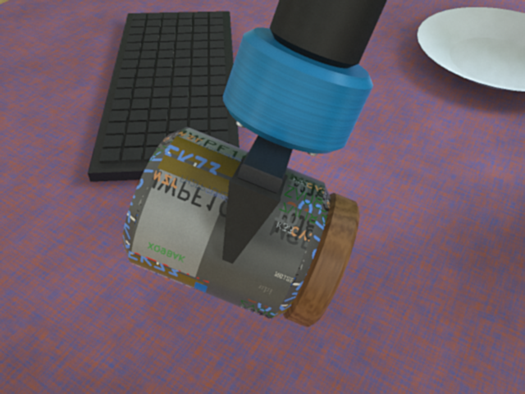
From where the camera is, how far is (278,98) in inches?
7.60

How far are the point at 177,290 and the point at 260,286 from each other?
15.2 centimetres

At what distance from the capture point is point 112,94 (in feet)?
1.667

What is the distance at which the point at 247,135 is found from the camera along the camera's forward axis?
486 millimetres

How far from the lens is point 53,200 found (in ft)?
1.382

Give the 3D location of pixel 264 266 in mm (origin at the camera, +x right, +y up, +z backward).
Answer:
(1, -30, -218)

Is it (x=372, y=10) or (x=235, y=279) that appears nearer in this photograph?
(x=372, y=10)

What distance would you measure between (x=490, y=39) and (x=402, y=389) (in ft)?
1.579

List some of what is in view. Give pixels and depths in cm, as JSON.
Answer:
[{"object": "keyboard", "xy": [164, 89], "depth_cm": 51.1}]

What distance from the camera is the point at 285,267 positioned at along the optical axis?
0.217 metres

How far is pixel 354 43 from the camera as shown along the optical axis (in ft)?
0.639

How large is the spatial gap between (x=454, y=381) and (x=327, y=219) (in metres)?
0.163

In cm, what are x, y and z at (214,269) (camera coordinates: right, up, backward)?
(-2.1, -3.2, -22.2)

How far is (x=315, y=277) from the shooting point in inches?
8.66

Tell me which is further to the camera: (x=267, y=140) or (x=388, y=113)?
(x=388, y=113)

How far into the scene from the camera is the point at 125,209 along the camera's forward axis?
0.415 metres

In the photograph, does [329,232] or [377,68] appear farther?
[377,68]

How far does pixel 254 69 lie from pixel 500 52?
508mm
